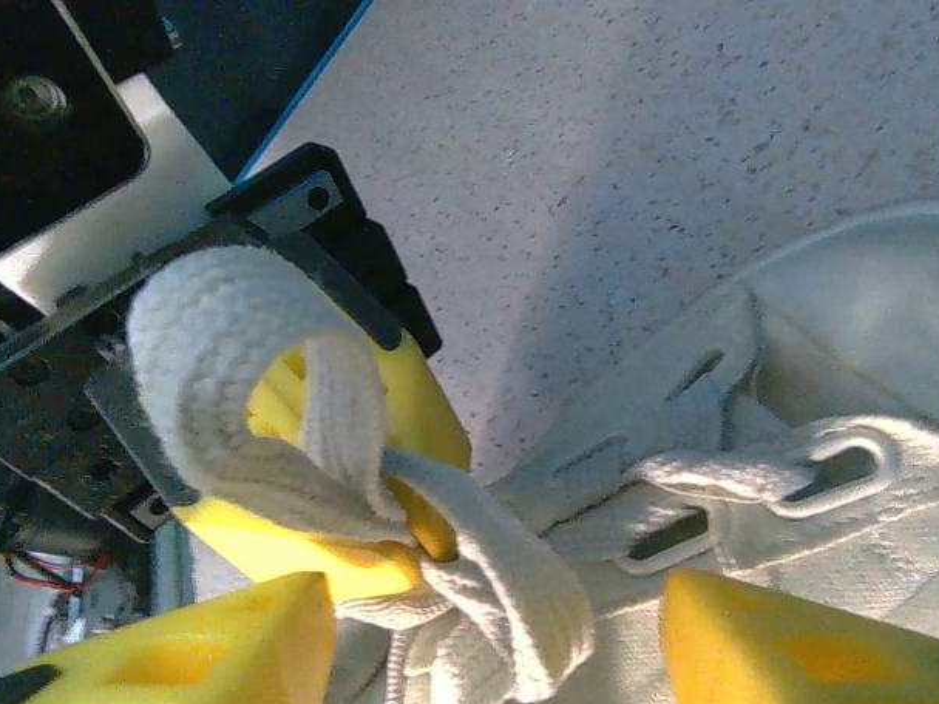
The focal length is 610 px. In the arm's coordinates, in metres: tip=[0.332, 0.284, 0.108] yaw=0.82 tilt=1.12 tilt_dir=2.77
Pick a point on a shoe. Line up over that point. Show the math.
Shoe: at (782, 443)
Spot straight below the gripper: (605, 626)
Offset right in the image ≈ 0.038 m
Offset up in the image ≈ 0.031 m
Image right, in the arm's axes = (cos(yaw), sin(yaw)) = (cos(0.82), sin(0.82)) = (0.682, 0.731)
Image up, in the arm's axes = (-sin(yaw), cos(yaw)) = (-0.731, 0.682)
Move = offset right × image right + offset up × image up = 0.038 × (0.682, 0.731) + 0.031 × (-0.731, 0.682) = (0.003, 0.049) m
Target = tip + move = (0.332, 0.284) + (0.003, 0.049) = (0.335, 0.333) m
Distance to move = √(0.003² + 0.049²) = 0.049 m
Lined up before moving (within 0.02 m)? 0.049 ≥ 0.02, so no
